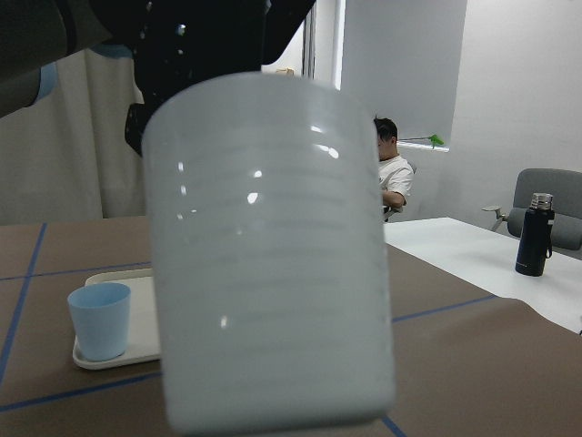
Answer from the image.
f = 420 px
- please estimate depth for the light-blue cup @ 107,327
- 540 mm
